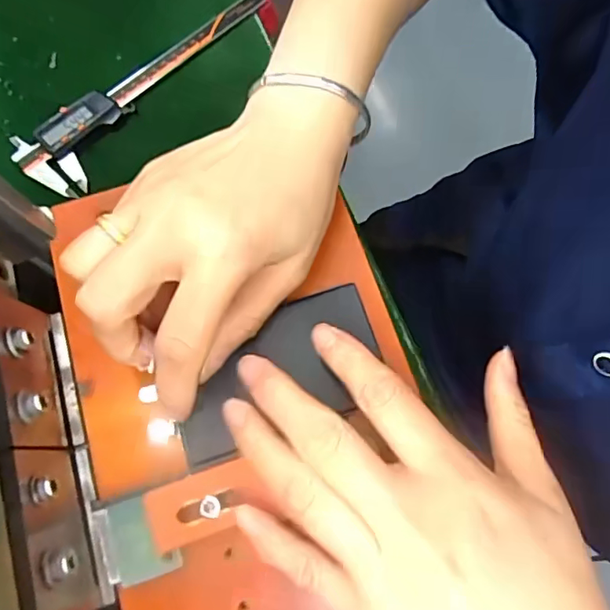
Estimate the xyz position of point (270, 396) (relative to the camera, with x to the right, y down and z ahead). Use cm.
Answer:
(-1.2, 3.3, 19.1)

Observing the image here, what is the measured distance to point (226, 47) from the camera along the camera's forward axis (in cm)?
40.8

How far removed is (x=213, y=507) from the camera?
20.0 centimetres

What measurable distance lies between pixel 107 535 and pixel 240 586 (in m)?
0.056

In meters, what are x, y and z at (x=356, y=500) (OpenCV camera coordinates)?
(0.017, 0.063, 0.168)

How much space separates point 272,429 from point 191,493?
47 mm

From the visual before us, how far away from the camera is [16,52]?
16.47 inches

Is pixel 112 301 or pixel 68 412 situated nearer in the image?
pixel 112 301

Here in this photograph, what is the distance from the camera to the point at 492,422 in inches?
8.07

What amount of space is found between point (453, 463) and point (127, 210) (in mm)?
148

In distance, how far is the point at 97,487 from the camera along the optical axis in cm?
21.6

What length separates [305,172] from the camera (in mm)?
208

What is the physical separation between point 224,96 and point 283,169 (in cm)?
24.0

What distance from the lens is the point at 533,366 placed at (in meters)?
0.244

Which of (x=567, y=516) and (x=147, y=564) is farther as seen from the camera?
(x=147, y=564)

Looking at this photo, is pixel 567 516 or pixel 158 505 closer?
pixel 567 516

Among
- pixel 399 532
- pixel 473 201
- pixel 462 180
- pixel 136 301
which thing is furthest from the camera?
pixel 462 180

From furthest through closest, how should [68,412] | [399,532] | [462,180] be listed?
1. [462,180]
2. [68,412]
3. [399,532]

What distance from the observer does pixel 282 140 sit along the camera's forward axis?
0.212 m

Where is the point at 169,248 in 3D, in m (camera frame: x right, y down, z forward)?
(-0.048, -0.021, 0.185)

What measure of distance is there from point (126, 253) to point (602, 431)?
0.207 meters

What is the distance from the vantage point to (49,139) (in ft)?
1.246

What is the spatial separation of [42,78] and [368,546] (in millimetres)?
421
